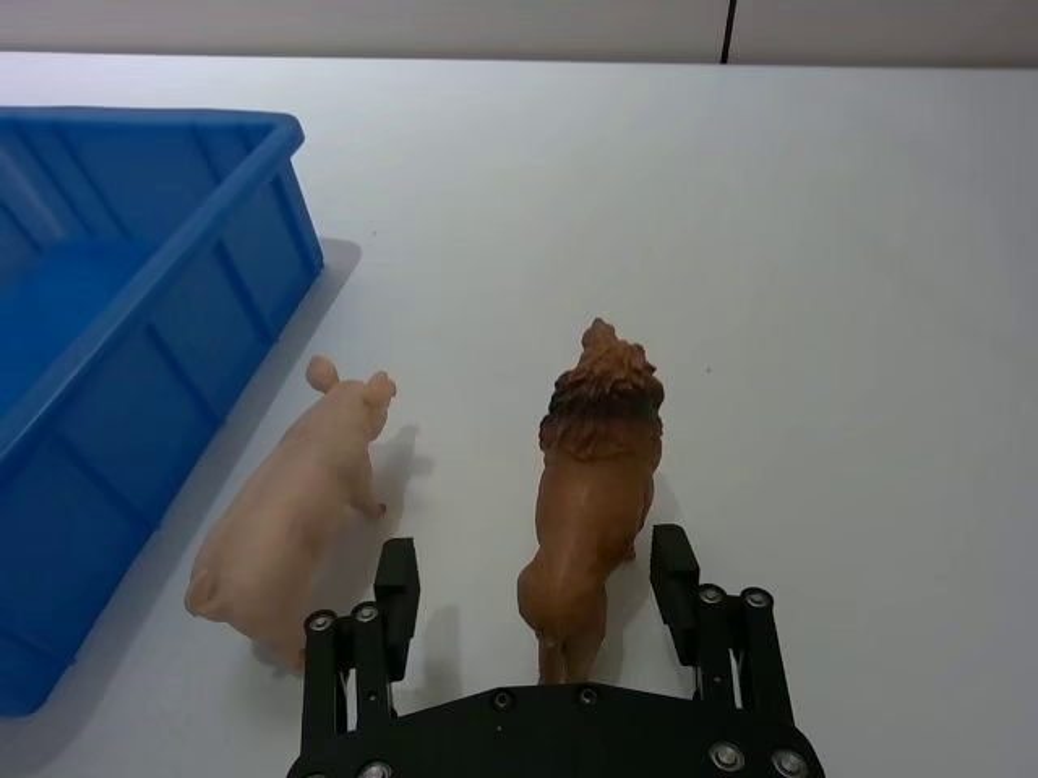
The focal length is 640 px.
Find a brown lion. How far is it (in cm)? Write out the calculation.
Pixel: (592, 470)
Edge pixels: (537, 495), (648, 511)
Size in the image = √((648 − 537)² + (511 − 495)²) = 112 px
Actual size ≈ 3.1 cm
Distance = focal length × actual size / size in the image = 640 × 3.1 / 112 = 17.7 cm
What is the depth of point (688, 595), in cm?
14.9
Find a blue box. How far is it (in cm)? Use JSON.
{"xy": [197, 276], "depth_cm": 22.4}
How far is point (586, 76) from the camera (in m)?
0.426
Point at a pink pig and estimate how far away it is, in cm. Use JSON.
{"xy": [300, 504], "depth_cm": 16.6}
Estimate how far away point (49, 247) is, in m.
0.337
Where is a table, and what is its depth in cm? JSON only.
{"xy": [844, 243], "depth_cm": 29.7}
